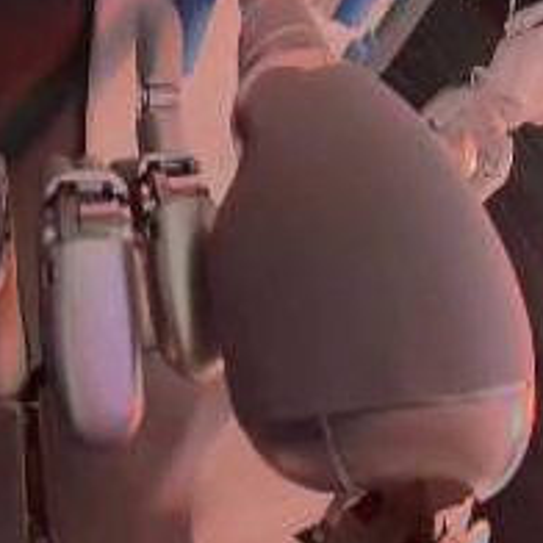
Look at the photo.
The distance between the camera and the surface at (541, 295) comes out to 152.5cm.
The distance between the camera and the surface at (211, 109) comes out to 21.5cm.
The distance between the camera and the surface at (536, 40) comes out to 36.1cm.
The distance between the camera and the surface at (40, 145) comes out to 12.4cm.
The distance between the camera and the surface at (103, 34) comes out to 10.5cm.
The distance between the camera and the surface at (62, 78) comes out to 10.8cm.
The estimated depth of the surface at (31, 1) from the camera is 7.6cm.
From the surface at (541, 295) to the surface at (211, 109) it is 183.8cm.
